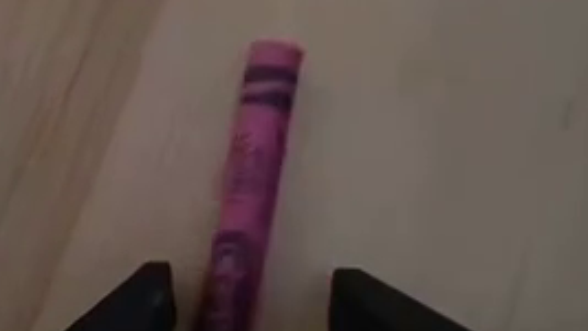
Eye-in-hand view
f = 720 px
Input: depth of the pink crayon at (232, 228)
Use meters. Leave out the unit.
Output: 0.105
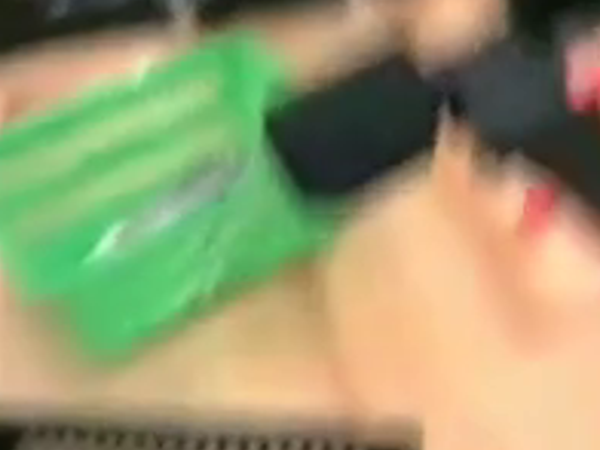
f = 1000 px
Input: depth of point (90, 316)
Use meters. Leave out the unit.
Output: 0.413
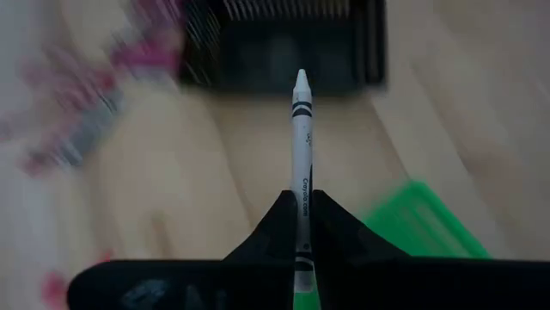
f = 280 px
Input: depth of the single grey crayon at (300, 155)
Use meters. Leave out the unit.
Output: 0.108
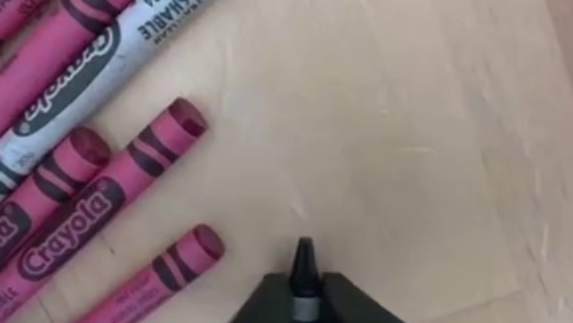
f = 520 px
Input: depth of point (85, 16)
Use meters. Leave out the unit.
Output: 0.092
